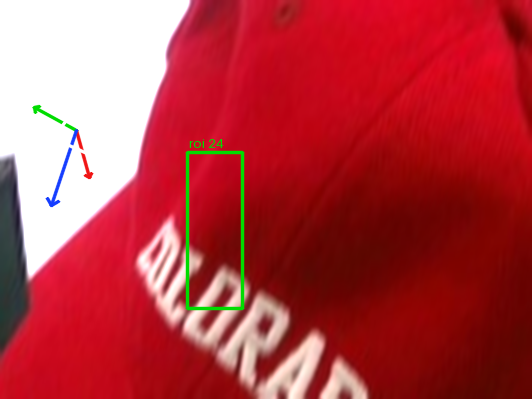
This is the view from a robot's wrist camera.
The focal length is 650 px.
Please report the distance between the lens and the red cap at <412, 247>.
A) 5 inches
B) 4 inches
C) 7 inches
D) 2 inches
A
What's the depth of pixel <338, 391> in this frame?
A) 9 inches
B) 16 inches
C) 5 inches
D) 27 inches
C
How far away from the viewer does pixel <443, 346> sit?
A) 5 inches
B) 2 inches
A
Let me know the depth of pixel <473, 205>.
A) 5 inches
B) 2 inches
A
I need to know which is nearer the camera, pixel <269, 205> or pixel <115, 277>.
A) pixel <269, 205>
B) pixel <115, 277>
A
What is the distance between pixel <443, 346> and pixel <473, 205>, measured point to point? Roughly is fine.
1 inch
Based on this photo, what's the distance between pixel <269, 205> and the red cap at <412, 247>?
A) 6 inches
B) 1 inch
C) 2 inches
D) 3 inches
B
